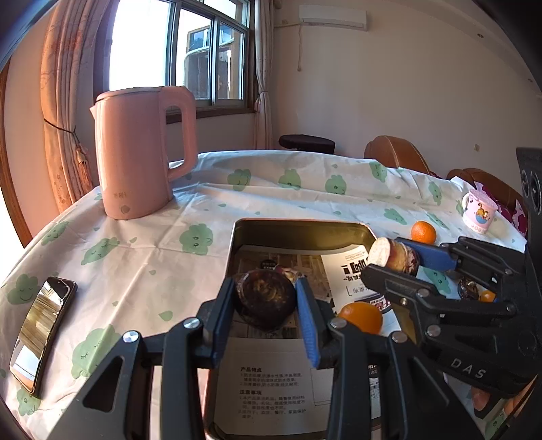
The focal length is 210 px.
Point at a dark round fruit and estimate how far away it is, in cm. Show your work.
Location: (266, 295)
Edge pixels: (241, 277), (287, 318)
Apparent size = √((287 - 241)² + (318 - 277)²) = 62 px
Actual size ≈ 3.3 cm
Distance = focal length · actual size / apparent size = 210 · 3.3 / 62 = 11.2 cm
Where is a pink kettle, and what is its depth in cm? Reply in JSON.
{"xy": [136, 174], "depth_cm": 27.1}
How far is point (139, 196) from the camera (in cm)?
28.7
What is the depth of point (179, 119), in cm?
114.0
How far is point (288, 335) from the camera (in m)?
0.152
